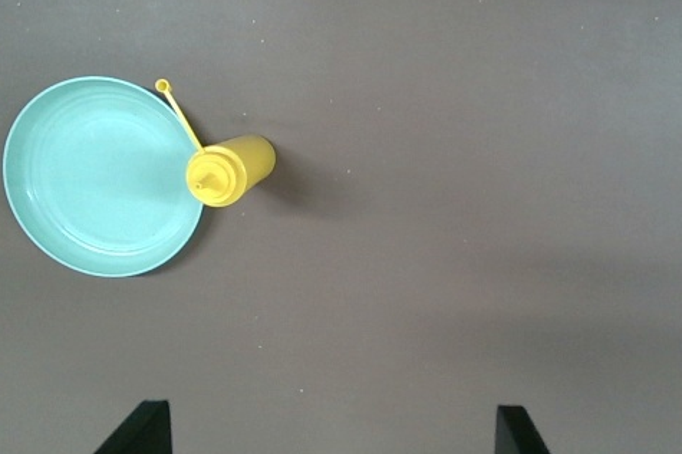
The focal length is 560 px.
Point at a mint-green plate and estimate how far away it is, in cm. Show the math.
Location: (99, 151)
Edge pixels: (85, 78), (115, 275)
Apparent size = sqrt((115 - 85)^2 + (275 - 78)^2) = 199 px
True size ≈ 19.7 cm
Depth = focal length * true size / apparent size = 560 * 19.7 / 199 = 55.4 cm
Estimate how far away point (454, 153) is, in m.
0.56
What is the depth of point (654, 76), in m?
0.55
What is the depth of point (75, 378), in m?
0.61
